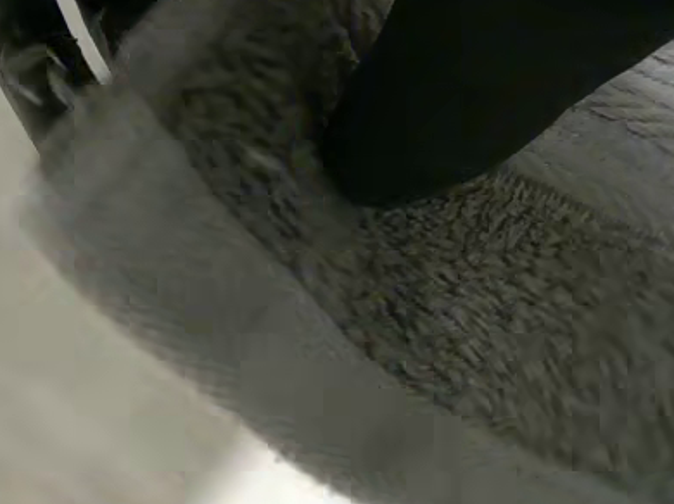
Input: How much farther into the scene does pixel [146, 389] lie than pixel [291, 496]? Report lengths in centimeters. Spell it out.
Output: thirteen centimetres
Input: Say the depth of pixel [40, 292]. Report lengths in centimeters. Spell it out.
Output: fifty-four centimetres
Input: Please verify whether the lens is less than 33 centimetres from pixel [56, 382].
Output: no
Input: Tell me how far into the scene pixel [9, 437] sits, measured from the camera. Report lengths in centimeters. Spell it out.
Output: fifty-five centimetres
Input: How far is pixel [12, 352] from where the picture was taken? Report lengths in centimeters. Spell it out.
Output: fifty-four centimetres
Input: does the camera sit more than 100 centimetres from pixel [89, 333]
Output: no
